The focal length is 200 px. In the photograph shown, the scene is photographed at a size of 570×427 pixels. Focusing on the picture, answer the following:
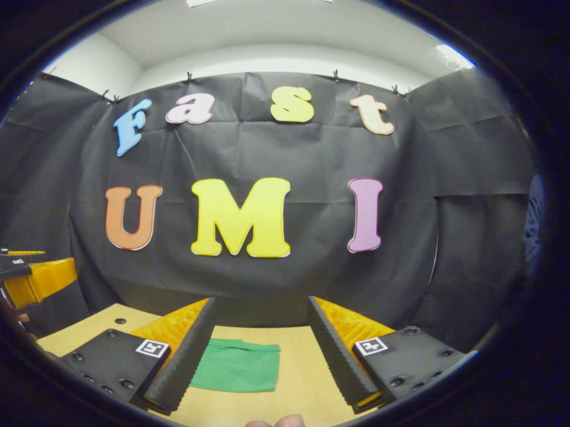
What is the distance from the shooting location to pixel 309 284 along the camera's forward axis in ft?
2.09

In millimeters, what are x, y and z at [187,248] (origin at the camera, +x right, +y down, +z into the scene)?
(-339, 141, 591)

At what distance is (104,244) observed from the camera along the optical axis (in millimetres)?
519

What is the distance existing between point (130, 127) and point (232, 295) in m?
0.97

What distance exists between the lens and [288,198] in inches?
25.84

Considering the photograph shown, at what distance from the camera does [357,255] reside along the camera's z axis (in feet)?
2.18

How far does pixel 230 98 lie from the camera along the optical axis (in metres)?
0.68

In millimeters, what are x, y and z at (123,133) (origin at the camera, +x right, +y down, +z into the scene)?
(-746, -453, 577)

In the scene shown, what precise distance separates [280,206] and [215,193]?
9.10 inches

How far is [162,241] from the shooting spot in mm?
576

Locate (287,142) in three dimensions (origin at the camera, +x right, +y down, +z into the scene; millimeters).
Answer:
(18, -313, 688)

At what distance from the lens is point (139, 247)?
21.84 inches

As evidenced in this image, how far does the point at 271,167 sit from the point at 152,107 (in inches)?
28.05

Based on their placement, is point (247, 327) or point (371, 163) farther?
point (371, 163)

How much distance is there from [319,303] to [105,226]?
87.3 cm

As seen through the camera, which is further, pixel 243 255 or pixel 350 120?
pixel 350 120

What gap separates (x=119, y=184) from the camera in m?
0.56

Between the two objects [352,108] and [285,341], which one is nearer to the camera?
[285,341]

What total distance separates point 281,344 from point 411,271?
64.5 centimetres

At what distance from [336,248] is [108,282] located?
976 millimetres

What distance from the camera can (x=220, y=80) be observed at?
0.68 metres
